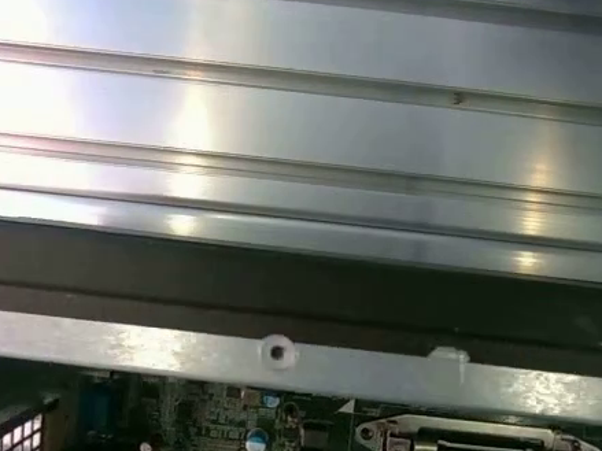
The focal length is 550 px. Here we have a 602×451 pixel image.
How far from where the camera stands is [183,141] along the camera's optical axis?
25.2 cm

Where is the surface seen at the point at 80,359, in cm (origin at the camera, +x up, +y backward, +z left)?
(-1.8, -7.3, 3.0)

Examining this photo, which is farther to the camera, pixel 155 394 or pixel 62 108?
pixel 62 108

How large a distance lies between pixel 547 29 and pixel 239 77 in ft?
0.46

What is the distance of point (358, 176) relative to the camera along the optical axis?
0.25 meters

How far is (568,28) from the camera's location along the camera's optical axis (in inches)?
9.79

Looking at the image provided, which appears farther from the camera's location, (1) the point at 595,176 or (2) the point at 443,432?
(1) the point at 595,176

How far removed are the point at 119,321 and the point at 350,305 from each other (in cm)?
3.1

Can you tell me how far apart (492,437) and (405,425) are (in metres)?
0.04

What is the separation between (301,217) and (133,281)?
0.18 m

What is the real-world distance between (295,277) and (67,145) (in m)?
0.21

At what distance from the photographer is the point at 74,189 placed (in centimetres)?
25.1

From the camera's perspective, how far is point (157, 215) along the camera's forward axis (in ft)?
0.82

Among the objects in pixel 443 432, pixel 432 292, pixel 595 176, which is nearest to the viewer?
pixel 432 292

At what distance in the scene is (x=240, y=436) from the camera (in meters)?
0.22

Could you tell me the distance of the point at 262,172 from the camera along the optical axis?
0.825 ft

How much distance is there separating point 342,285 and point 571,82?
0.23 meters

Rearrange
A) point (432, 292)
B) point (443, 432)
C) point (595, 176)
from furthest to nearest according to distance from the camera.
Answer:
point (595, 176)
point (443, 432)
point (432, 292)

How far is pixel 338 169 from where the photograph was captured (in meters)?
0.25

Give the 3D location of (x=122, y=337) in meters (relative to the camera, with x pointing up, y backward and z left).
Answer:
(-0.015, -0.072, 0.024)

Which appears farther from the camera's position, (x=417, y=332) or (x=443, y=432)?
(x=443, y=432)

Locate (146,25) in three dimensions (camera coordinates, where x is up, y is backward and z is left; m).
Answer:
(0.089, -0.252, 0.069)

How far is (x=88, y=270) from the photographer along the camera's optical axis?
0.07 m
